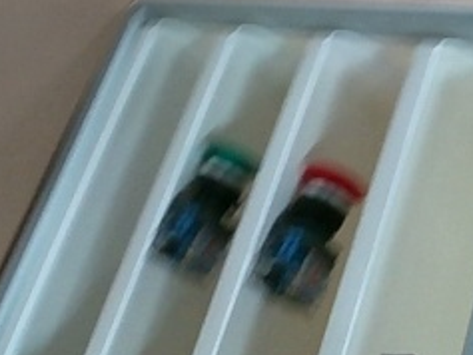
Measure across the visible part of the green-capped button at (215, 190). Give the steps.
Actual size ≈ 7.7 cm
Edge pixels: (179, 264), (237, 148)
Size in the image = √((237 - 179)² + (264 - 148)²) = 130 px
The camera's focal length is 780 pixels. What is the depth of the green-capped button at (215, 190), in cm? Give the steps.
Distance = focal length × actual size / size in the image = 780 × 7.7 / 130 = 46.2 cm
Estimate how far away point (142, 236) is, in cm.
44.1
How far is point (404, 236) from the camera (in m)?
0.386
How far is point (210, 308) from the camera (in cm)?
40.0
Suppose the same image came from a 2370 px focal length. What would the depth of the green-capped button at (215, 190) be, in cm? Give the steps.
Distance = focal length × actual size / size in the image = 2370 × 7.7 / 130 = 140.4 cm
